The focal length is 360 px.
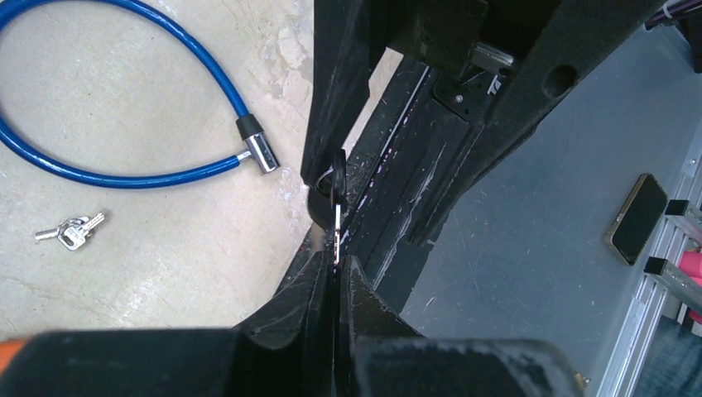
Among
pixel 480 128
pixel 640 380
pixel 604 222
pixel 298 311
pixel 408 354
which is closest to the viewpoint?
pixel 408 354

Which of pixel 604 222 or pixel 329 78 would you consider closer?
pixel 329 78

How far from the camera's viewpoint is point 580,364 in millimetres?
554

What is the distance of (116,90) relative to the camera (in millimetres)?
326

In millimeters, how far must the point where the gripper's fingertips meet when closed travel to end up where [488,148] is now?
73

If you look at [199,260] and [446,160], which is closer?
[199,260]

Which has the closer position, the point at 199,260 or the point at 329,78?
the point at 329,78

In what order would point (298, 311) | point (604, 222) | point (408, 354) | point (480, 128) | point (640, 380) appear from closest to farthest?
1. point (408, 354)
2. point (298, 311)
3. point (480, 128)
4. point (604, 222)
5. point (640, 380)

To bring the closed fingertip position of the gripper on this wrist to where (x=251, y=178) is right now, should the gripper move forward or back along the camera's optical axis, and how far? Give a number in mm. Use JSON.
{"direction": "forward", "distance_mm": 224}

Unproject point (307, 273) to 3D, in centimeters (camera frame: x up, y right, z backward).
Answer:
(-2.3, -1.5, -11.2)

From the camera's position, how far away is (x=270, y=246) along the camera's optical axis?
1.252 ft

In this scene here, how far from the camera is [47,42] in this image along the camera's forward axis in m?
0.306

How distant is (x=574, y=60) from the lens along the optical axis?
0.095 m

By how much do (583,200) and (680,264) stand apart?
276 millimetres

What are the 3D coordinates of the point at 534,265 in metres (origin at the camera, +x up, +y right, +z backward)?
(-0.094, 0.258, -0.513)

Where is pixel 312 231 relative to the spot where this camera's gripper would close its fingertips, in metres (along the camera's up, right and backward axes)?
(-0.010, -0.041, -0.251)

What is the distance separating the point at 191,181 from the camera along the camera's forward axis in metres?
0.343

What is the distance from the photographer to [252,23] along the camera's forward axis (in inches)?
14.52

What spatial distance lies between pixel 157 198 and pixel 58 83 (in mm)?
127

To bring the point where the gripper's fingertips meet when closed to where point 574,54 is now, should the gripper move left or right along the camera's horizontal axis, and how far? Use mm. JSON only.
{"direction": "right", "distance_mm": 66}

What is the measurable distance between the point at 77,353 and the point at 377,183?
1.300 feet

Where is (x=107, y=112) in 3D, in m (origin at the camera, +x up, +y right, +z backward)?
(0.080, -0.227, -0.323)

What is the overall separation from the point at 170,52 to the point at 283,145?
0.138 meters

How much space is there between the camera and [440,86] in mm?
441

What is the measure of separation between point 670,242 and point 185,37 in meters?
0.810

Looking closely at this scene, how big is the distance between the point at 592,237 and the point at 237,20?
0.584m

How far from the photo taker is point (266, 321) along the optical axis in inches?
3.02
